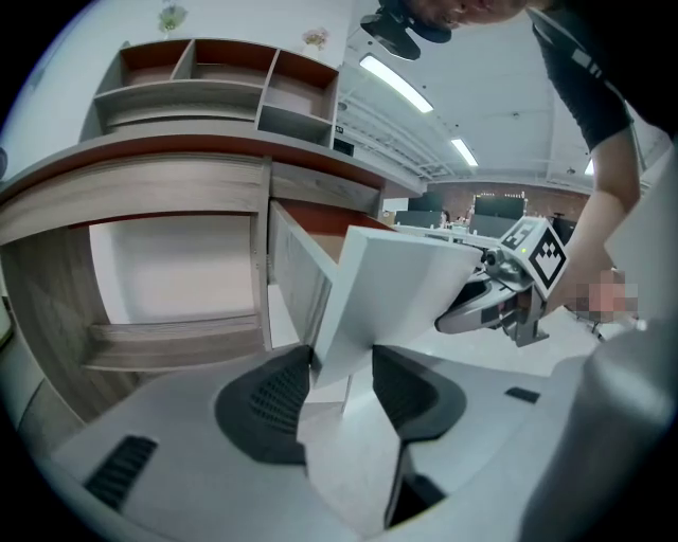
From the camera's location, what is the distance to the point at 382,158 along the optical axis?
1964mm

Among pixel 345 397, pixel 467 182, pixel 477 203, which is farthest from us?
pixel 467 182

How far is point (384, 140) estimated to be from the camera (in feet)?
5.396

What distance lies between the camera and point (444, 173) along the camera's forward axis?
211.4cm

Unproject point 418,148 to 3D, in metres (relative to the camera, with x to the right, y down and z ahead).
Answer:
(0.998, -1.541, 1.599)

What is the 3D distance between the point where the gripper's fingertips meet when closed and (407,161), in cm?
268.3

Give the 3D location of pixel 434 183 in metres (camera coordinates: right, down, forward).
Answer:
(1.668, -1.535, 2.355)

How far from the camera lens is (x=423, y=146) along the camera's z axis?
1.537 m

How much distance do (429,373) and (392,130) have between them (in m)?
2.082

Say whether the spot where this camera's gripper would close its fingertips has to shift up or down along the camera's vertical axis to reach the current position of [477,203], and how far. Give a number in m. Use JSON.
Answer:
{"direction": "up", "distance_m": 0.520}

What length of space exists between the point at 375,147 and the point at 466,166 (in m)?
1.369

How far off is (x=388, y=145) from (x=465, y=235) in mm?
1623

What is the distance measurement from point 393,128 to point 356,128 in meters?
0.447

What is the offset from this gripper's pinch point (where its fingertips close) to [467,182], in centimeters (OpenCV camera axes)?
(197.5, -142.7, 178.7)

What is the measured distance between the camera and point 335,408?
28.4 cm

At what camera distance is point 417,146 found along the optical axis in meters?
1.557

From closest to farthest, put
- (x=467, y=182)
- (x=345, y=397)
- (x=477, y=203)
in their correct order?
(x=345, y=397) < (x=477, y=203) < (x=467, y=182)

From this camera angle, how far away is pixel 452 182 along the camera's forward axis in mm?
2093

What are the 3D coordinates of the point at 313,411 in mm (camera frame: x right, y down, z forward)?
(-55, 293, 269)

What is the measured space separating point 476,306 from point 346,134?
2113 millimetres

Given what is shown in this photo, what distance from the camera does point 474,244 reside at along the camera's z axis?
0.874 m

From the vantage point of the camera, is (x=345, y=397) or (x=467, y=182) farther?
(x=467, y=182)

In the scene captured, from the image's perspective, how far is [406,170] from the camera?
2195 millimetres

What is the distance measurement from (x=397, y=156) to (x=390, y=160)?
160 millimetres
